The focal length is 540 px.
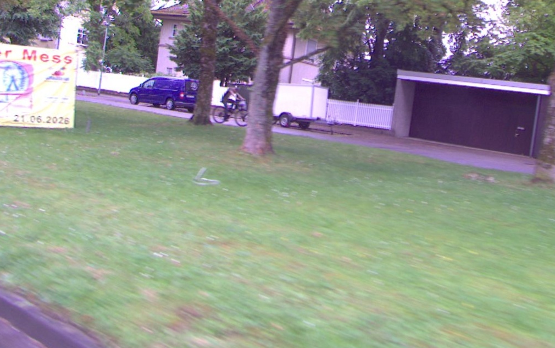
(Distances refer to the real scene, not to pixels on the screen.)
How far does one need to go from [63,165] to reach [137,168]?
1028mm

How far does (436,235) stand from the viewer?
20.1 feet

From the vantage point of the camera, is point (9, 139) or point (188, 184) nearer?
point (188, 184)

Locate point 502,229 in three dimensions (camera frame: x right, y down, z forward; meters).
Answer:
(2.90, 0.70, 6.68)

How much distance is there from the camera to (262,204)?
23.9ft

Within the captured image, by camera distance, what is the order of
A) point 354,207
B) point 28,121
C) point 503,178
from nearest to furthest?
point 354,207
point 503,178
point 28,121

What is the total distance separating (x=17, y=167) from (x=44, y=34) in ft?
159

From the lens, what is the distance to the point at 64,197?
6897 mm

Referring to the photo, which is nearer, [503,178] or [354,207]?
[354,207]

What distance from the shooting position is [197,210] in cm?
667

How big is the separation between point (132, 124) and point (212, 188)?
9.77m

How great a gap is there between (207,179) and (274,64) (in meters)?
3.61

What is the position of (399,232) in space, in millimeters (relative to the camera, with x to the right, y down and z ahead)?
(1400, 647, 6095)

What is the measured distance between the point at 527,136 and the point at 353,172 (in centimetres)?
1812

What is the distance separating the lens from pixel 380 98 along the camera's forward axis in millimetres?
29195

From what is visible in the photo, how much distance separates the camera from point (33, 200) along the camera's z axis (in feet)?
22.0

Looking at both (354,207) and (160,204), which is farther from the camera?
(354,207)

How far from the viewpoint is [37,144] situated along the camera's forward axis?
35.0 feet

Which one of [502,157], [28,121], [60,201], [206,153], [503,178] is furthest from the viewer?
[502,157]

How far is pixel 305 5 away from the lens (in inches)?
417

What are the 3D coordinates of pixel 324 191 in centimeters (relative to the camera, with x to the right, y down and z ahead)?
(76, 26, 854)

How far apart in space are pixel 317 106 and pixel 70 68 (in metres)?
14.0

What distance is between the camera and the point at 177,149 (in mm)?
11464
